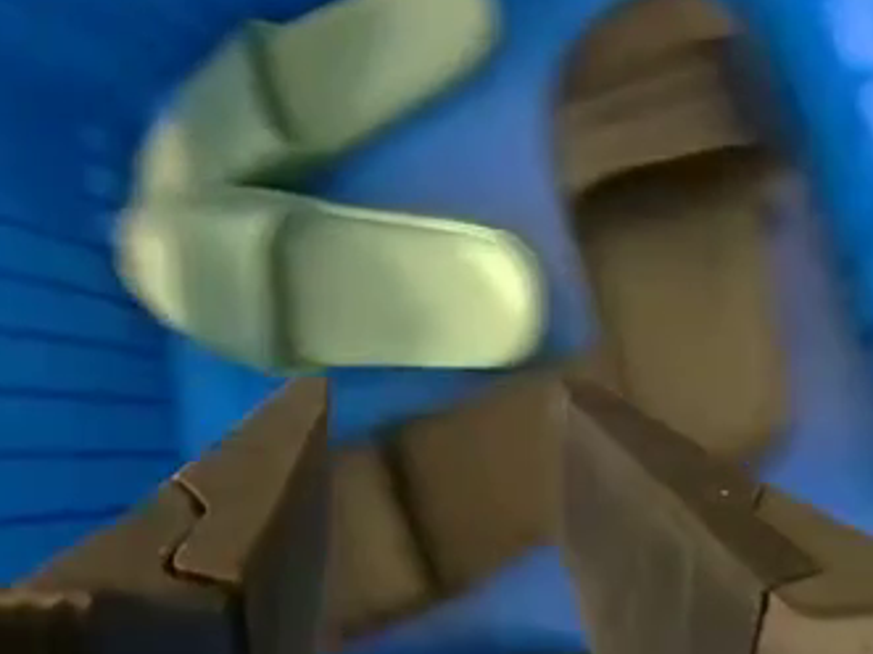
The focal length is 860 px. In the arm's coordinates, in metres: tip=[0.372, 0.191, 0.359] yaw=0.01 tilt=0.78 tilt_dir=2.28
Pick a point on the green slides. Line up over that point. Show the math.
Green slides: pixel (320, 262)
Where the gripper would land: (804, 444)
Error right in the image: about -0.228 m
Error up in the image: about 0.103 m
Image right, in the arm's axes = (cos(yaw), sin(yaw)) = (cos(0.01), sin(0.01)) = (1.000, 0.010)
Image up, in the arm's axes = (-sin(yaw), cos(yaw)) = (-0.010, 1.000)
Move = error right * image right + error up * image up = -0.228 * (1.000, 0.010) + 0.103 * (-0.010, 1.000) = (-0.229, 0.101) m
New position = tip + move = (0.372, 0.191) + (-0.229, 0.101) = (0.143, 0.292) m
Distance to move = sqrt((-0.229)^2 + 0.101^2) = 0.250 m
Lined up before the move (within 0.02 m)? 0.250 >= 0.02, so no
